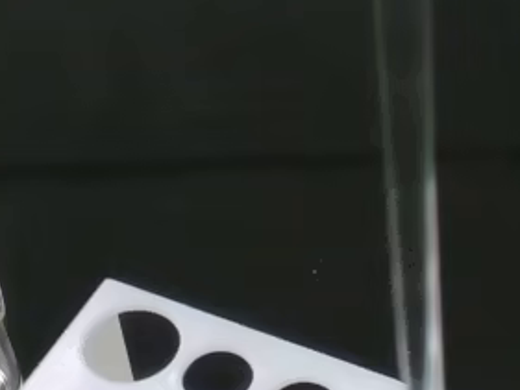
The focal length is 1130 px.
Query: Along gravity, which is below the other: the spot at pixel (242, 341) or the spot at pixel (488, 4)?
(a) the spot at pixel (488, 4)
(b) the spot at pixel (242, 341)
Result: a
